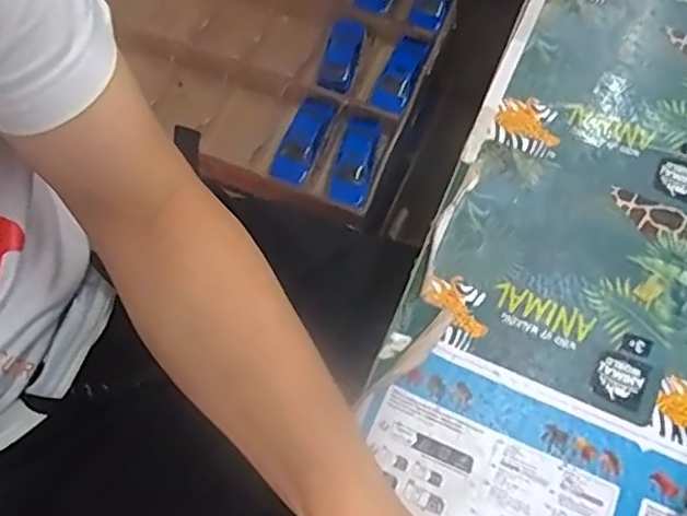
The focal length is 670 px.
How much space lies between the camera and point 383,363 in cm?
38.3

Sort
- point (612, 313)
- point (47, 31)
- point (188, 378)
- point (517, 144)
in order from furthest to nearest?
point (517, 144)
point (612, 313)
point (188, 378)
point (47, 31)

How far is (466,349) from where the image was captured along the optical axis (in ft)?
1.267

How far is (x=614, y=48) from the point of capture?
471 mm

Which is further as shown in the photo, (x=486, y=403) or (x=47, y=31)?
(x=486, y=403)

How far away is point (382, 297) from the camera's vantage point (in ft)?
1.838

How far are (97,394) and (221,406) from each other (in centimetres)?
19.4

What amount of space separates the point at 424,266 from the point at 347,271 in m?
0.173

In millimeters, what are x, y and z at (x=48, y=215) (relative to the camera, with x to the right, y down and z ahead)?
(-202, -29, 460)

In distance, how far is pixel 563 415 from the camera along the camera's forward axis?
371mm

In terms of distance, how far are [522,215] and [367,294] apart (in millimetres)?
178

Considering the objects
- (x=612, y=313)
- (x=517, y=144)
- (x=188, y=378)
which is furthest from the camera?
(x=517, y=144)

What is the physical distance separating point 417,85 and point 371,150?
0.406 ft

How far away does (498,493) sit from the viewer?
0.355 metres

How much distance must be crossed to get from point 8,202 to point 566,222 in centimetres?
34.0

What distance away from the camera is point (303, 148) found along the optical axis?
867 mm

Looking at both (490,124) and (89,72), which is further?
(490,124)

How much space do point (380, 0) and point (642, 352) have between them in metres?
0.741

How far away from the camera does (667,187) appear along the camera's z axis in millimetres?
426

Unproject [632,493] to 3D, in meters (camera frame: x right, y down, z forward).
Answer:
(0.153, 0.125, 0.355)

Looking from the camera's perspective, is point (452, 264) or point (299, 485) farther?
point (452, 264)

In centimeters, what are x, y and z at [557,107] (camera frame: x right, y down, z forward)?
(14.3, -10.0, 44.9)

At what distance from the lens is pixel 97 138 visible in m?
0.335
